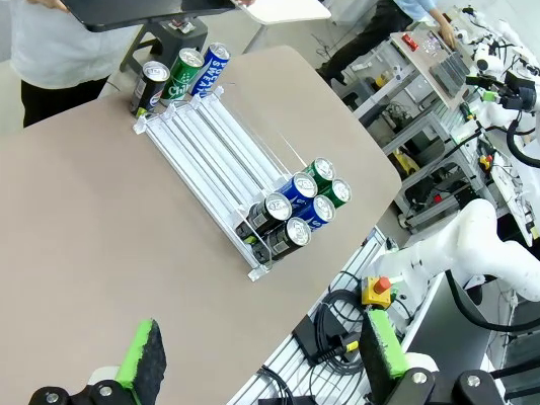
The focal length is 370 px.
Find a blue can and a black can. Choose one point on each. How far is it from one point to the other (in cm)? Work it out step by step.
Blue can: pixel (319, 211), depth ≈ 63.3 cm
Black can: pixel (290, 236), depth ≈ 60.1 cm
Gap across the image ≈ 7.2 cm
Depth gap = 63.3 - 60.1 = 3.2 cm
Distance = √(gap across the image² + depth gap²) = √(7.2² + 3.2²) = 7.9 cm
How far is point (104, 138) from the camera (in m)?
0.650
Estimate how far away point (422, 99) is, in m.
2.996
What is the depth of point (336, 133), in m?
1.019
